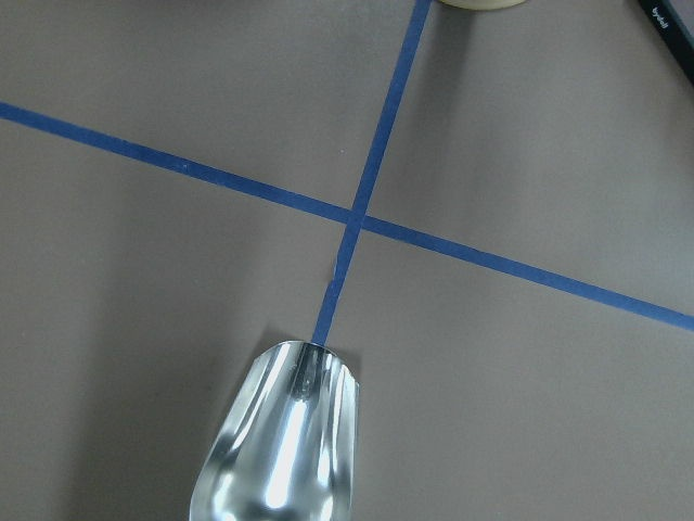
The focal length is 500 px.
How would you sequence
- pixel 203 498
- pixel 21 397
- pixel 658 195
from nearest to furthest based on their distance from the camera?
pixel 203 498
pixel 21 397
pixel 658 195

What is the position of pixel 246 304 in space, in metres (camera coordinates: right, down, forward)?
(-0.068, 0.031, 0.338)

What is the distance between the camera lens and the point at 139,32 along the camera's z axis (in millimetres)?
324

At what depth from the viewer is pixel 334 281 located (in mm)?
342

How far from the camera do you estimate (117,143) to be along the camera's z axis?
0.326 metres

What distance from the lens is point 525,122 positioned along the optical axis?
348 mm

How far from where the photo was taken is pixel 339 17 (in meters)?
0.334

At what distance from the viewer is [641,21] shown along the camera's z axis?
1.154 feet

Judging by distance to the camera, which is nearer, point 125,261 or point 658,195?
point 125,261

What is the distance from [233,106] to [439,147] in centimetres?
14.1

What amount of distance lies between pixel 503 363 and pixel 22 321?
0.325m

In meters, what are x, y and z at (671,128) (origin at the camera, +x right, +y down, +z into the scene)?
(0.231, -0.093, 0.357)

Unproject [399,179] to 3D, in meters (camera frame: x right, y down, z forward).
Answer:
(0.035, -0.054, 0.342)

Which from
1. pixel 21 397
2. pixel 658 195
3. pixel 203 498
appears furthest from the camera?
pixel 658 195

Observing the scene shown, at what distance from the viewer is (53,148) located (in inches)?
12.72

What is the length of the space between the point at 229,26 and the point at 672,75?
1.020 feet

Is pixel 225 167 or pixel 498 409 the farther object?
pixel 498 409

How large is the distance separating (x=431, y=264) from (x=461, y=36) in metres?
0.157

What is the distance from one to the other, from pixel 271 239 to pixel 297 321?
0.193 ft

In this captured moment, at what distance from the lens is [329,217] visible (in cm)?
33.9

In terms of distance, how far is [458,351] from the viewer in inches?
13.82

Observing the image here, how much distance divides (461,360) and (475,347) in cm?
1.3
